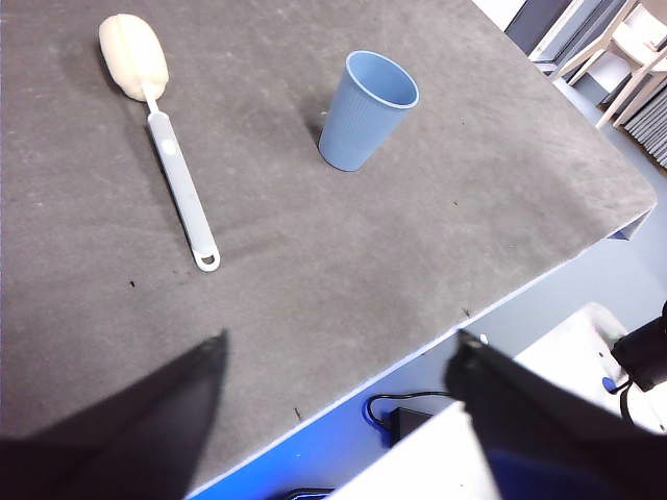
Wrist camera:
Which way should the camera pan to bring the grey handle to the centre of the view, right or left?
left
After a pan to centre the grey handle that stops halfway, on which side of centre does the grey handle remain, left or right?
left
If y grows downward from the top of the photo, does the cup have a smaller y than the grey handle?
yes
